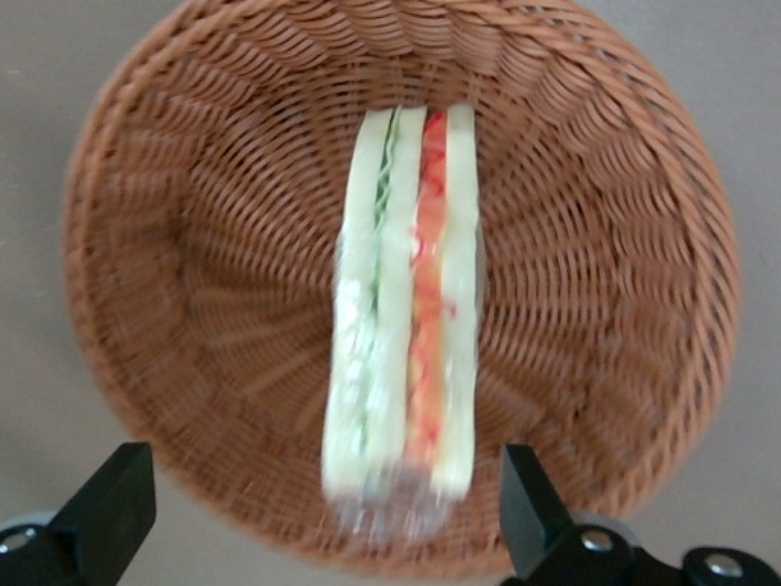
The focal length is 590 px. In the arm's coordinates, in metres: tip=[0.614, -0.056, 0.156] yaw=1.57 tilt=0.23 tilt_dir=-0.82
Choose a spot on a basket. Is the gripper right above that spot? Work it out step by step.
Basket: at (189, 195)
Spot straight below the gripper: (357, 383)
Error right in the image ≈ -0.106 m
Error up in the image ≈ 0.040 m
Image right, in the arm's axes = (cos(yaw), sin(yaw)) = (cos(1.57), sin(1.57)) = (0.001, 1.000)
Image up, in the arm's axes = (-sin(yaw), cos(yaw)) = (-1.000, 0.001)
Move = error right × image right + error up × image up = -0.106 × (0.001, 1.000) + 0.040 × (-1.000, 0.001) = (-0.040, -0.106) m
Goal = tip + move = (0.614, -0.056) + (-0.040, -0.106) = (0.574, -0.162) m
Length of the move = √((-0.040)² + (-0.106)²) = 0.113 m
Lined up (within 0.02 m)? 0.113 ≥ 0.02, so no
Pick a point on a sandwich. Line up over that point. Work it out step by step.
Sandwich: at (402, 302)
Spot straight below the gripper: (357, 383)
Error right in the image ≈ 0.013 m
Error up in the image ≈ 0.023 m
Image right, in the arm's axes = (cos(yaw), sin(yaw)) = (cos(1.57), sin(1.57)) = (0.001, 1.000)
Image up, in the arm's axes = (-sin(yaw), cos(yaw)) = (-1.000, 0.001)
Move = error right × image right + error up × image up = 0.013 × (0.001, 1.000) + 0.023 × (-1.000, 0.001) = (-0.023, 0.013) m
Goal = tip + move = (0.614, -0.056) + (-0.023, 0.013) = (0.591, -0.043) m
Length of the move = √((-0.023)² + 0.013²) = 0.026 m
Already lined up (within 0.02 m)? 0.026 ≥ 0.02, so no
